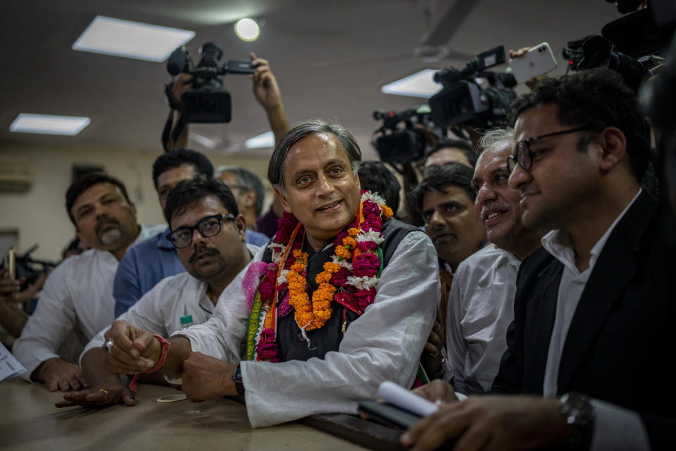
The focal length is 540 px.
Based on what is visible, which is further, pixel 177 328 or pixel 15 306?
pixel 15 306

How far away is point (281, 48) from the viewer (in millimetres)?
5227

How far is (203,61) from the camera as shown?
327cm

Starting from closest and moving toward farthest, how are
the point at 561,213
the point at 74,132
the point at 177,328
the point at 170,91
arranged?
the point at 561,213
the point at 177,328
the point at 170,91
the point at 74,132

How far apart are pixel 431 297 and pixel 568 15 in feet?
13.5

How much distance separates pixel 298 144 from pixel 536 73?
1208mm

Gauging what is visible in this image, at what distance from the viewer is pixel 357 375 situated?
4.71ft

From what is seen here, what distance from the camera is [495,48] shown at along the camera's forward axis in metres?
2.83

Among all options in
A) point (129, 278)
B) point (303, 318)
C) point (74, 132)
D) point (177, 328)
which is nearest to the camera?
point (303, 318)

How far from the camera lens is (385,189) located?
2.52m

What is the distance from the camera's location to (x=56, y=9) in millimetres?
4203

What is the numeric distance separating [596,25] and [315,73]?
280 cm

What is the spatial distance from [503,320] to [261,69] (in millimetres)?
2173

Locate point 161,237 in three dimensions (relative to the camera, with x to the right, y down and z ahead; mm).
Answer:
(-936, 62, 2877)

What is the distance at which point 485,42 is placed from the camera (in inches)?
205

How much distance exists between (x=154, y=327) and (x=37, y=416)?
0.60m

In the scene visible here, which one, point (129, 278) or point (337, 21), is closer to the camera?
point (129, 278)

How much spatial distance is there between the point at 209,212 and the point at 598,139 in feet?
5.39

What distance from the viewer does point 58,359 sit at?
248 centimetres

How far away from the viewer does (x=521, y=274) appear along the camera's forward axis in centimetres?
163

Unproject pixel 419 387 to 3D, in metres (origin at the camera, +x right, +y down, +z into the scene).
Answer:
(0.19, 0.38, 1.25)

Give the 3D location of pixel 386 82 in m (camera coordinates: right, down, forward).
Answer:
(0.58, -1.68, 6.38)
